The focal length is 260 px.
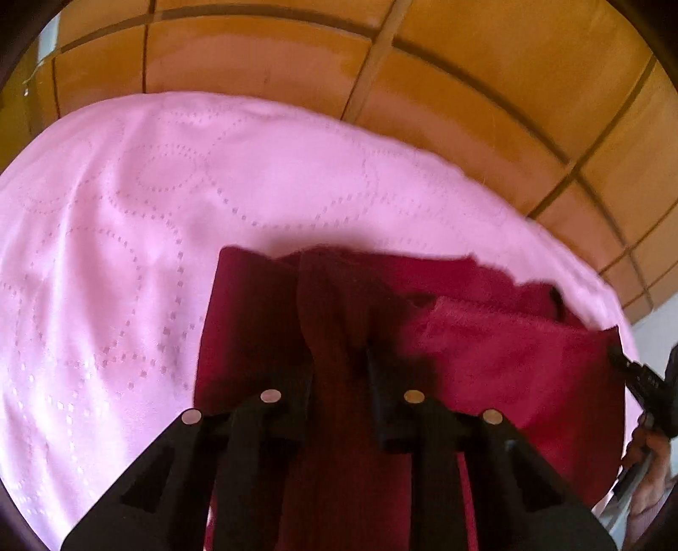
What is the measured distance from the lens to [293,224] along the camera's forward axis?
175mm

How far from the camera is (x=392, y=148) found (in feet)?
0.88

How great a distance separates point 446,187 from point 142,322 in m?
0.31

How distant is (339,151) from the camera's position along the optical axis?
0.23 m

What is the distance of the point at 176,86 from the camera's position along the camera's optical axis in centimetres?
27.5

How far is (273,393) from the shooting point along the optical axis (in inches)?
3.13

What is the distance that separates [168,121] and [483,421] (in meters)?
0.32

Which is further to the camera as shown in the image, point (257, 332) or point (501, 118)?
point (501, 118)

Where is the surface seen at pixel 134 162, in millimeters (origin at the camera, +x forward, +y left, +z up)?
(148, 166, 97)

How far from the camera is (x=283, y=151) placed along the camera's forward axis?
205 millimetres

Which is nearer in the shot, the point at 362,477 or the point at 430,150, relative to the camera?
the point at 362,477

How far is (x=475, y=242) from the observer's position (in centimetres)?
23.7

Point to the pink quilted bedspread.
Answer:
(126, 253)

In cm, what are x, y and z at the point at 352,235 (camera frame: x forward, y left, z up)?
(19.1, -1.2, 3.4)

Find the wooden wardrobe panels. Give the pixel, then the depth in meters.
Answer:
(466, 85), 0.249 meters

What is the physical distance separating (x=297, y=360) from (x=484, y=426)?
80mm

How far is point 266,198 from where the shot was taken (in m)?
0.18

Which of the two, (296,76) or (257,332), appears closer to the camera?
(257,332)

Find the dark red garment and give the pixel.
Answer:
(499, 351)

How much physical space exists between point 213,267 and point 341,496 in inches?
5.44
